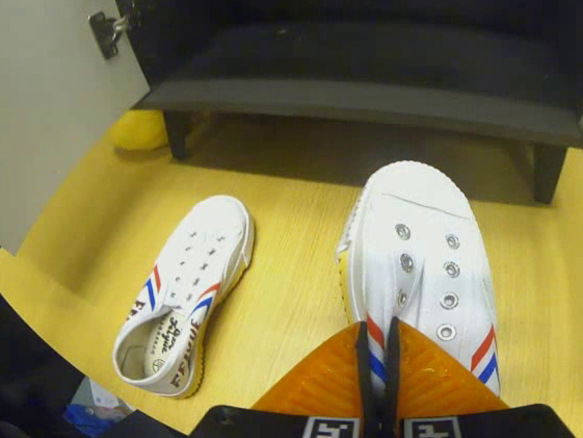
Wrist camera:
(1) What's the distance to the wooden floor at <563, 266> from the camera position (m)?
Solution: 0.234m
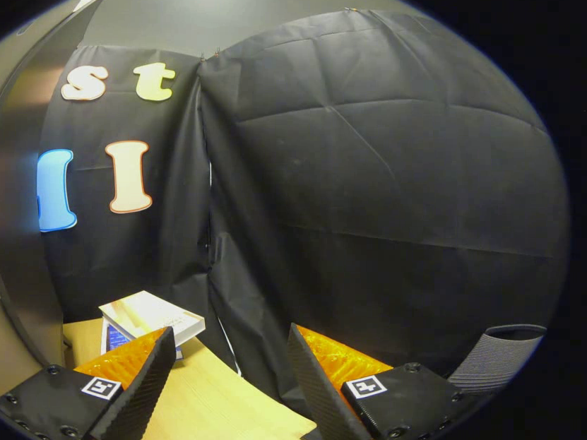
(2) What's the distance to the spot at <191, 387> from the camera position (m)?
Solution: 0.321m
